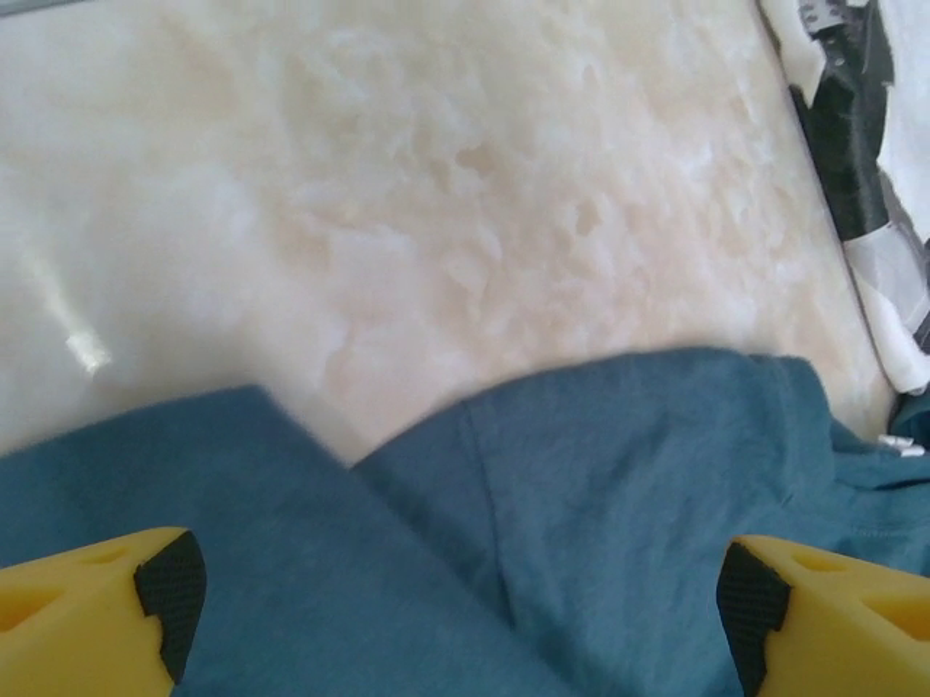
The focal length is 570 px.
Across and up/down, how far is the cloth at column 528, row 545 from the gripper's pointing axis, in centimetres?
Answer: Right by 2.2 cm, then down by 6.4 cm.
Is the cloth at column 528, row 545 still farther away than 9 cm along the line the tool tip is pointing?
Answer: No.
